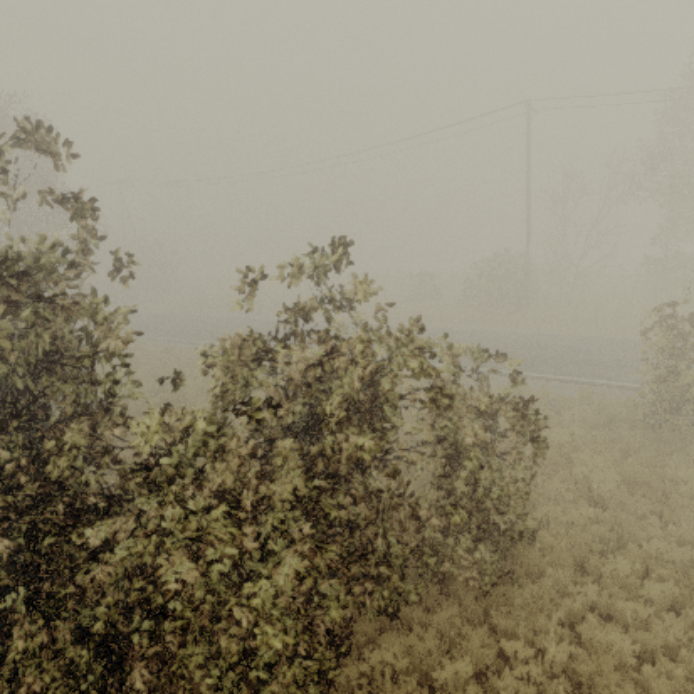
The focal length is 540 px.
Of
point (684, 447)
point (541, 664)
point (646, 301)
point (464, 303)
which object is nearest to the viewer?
point (541, 664)

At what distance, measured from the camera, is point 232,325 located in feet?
112

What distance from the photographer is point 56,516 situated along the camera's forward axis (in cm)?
568

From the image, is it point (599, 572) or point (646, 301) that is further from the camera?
point (646, 301)

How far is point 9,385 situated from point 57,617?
290cm

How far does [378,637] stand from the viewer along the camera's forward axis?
325 inches

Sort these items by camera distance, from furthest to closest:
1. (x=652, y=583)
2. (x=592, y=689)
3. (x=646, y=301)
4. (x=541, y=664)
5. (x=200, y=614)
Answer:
(x=646, y=301) > (x=652, y=583) > (x=541, y=664) > (x=592, y=689) > (x=200, y=614)

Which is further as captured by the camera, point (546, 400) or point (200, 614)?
point (546, 400)

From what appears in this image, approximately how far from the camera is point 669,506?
37.8ft

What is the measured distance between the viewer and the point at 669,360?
47.6 feet

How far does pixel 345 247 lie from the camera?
7170mm

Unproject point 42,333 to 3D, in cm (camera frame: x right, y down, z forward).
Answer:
(-385, -18, 653)

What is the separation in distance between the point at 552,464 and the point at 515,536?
5.60m

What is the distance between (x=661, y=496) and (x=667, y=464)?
1.73m

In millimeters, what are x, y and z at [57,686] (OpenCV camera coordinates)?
(-3043, 3546, 5607)

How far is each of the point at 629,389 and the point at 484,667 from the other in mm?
13315

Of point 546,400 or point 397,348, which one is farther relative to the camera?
point 546,400

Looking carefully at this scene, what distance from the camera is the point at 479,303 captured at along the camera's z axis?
34092 millimetres

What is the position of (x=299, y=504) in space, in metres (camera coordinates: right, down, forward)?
(-0.49, 1.56, 5.40)

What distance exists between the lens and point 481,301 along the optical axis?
33.2m

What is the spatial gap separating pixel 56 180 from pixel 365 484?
29.2 m

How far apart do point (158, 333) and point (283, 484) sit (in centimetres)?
3073
